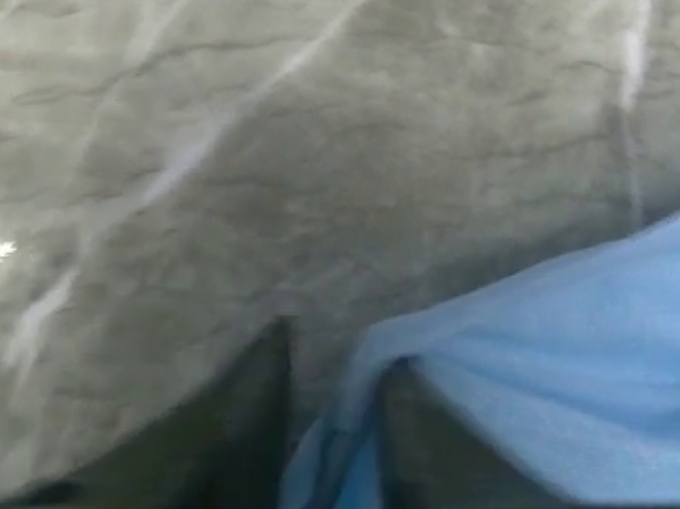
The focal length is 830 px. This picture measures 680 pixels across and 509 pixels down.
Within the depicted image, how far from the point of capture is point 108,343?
6.18 inches

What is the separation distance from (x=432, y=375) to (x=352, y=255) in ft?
0.10

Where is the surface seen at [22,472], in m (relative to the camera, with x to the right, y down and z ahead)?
(-0.059, 0.040, 0.153)

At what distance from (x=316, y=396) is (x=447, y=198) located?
0.05 meters

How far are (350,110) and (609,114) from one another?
0.205 feet

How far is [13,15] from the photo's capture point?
0.15 metres

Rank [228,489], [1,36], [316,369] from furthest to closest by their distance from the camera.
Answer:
[316,369] → [1,36] → [228,489]

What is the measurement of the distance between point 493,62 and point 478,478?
11.7cm

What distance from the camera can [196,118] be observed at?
160mm

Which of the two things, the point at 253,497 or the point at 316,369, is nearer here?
the point at 253,497

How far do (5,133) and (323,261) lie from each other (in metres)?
0.06

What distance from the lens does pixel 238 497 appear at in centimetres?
8.3

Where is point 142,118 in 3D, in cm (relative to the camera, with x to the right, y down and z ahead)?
(-3.7, -2.6, 15.7)

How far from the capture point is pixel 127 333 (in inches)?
6.22

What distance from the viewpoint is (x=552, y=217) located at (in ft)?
0.60

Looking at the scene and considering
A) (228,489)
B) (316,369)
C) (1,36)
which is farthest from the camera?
(316,369)

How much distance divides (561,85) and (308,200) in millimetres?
64

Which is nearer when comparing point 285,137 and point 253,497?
point 253,497

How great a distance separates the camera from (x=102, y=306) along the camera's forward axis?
15.6 centimetres

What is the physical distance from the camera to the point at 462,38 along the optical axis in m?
0.18

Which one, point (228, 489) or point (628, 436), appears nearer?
point (228, 489)

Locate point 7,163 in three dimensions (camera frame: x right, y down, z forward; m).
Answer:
(-0.060, -0.017, 0.150)

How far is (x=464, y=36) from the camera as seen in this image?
0.18m
